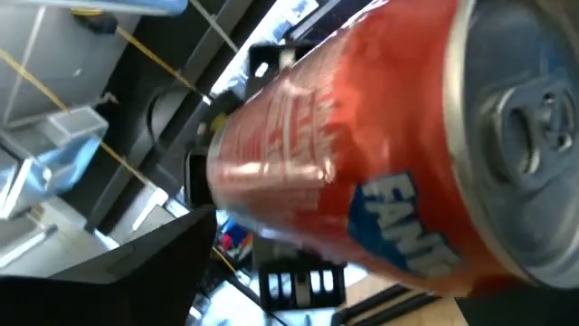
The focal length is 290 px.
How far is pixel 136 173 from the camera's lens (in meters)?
3.028

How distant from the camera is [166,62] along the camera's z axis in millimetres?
2839

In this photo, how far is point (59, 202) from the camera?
3.014m

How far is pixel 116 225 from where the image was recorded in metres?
3.108

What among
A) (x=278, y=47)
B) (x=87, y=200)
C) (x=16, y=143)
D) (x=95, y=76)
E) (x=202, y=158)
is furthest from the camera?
(x=87, y=200)

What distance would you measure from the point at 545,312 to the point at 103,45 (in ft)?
11.058

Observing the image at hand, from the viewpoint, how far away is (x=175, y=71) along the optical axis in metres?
2.852

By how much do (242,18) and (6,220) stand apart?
2902mm

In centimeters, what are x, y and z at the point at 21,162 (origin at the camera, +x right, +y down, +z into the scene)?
(-227.6, -3.0, 243.5)

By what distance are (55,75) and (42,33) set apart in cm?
42.1

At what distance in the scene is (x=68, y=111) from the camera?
284.2 cm

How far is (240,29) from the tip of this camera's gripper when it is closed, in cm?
291.8

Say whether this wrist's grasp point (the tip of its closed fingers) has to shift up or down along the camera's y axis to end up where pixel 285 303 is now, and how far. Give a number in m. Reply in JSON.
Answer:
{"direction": "down", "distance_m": 0.063}

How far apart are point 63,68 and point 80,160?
94.7 cm

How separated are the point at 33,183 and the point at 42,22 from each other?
1442 millimetres

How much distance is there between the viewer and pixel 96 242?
10.115 ft

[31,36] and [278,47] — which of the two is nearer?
[278,47]

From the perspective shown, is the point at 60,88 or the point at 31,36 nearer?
the point at 31,36

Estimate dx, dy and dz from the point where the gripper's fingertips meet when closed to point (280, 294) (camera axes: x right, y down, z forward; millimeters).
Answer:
(-17, 58, 66)

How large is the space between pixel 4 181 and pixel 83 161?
2.219ft

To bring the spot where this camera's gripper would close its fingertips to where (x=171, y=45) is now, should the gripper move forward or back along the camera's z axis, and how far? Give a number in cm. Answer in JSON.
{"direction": "forward", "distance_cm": 267.7}

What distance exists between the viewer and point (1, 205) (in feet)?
8.285

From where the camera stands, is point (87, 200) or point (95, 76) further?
point (87, 200)

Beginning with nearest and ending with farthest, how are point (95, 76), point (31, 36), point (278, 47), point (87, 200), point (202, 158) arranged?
1. point (202, 158)
2. point (278, 47)
3. point (31, 36)
4. point (95, 76)
5. point (87, 200)

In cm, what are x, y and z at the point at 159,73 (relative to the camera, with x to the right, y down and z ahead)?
(-130.5, -90.9, 287.1)

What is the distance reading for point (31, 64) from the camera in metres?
2.288

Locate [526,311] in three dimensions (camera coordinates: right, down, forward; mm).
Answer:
(55, 34, 68)
